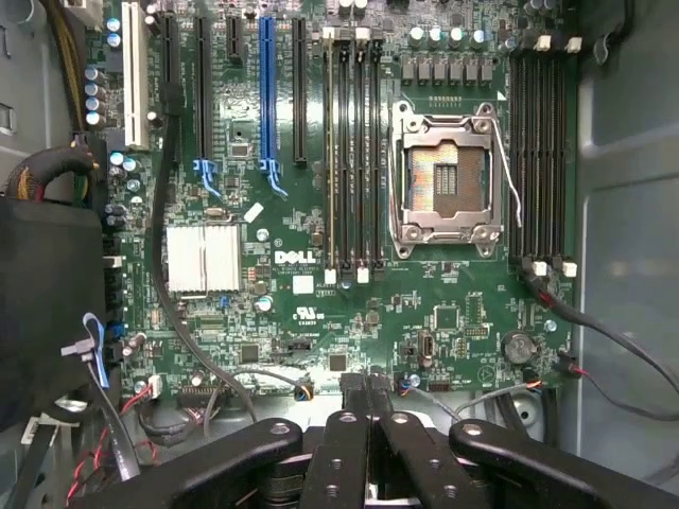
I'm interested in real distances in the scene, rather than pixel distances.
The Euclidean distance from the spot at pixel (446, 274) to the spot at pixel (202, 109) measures one hundred ninety-one millimetres.
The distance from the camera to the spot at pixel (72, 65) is two hundred fifty millimetres.
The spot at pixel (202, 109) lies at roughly two hundred sixty-three millimetres from the camera.
